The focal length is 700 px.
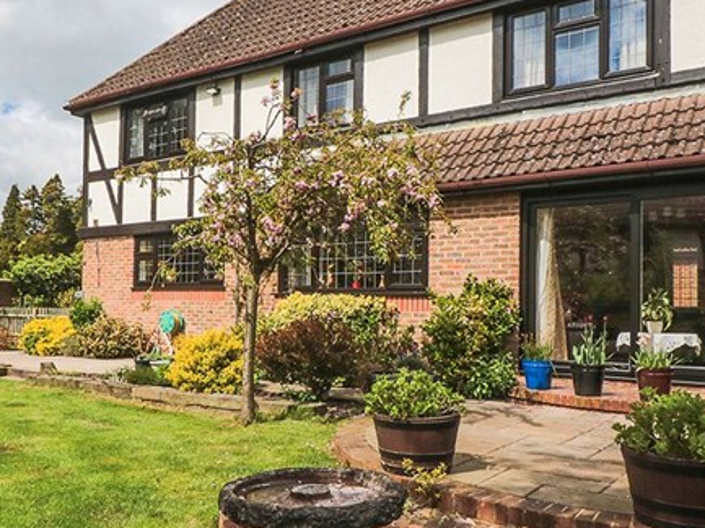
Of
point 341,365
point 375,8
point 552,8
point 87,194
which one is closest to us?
point 341,365

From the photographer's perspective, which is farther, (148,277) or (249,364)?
(148,277)

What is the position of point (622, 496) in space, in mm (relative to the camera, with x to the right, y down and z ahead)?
(1748, 1528, 4912)

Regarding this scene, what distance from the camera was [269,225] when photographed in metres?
7.68

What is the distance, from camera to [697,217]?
942cm

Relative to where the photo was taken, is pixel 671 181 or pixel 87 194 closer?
pixel 671 181

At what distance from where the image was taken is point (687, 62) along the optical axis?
10.0 metres

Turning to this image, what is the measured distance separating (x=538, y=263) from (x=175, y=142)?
8.78 m

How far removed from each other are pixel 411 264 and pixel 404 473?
260 inches

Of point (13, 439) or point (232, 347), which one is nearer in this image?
point (13, 439)

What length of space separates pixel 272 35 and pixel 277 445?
33.3 feet

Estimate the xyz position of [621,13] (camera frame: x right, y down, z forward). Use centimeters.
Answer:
(376, -356, 1062)

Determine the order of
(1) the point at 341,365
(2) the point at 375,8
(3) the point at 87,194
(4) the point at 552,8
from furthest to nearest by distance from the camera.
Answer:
1. (3) the point at 87,194
2. (2) the point at 375,8
3. (4) the point at 552,8
4. (1) the point at 341,365

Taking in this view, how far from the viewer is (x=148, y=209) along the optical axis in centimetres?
1542

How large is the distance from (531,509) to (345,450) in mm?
1835

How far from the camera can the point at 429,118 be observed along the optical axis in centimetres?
1200

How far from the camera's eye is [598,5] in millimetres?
10747

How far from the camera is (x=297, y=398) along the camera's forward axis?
9021 mm

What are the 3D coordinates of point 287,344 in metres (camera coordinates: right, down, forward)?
(-0.85, 1.03, 8.95)

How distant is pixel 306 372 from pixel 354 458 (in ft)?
10.8

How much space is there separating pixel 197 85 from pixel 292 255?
26.5 ft

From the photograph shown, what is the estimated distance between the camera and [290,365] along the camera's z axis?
29.8ft

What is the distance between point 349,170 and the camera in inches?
295
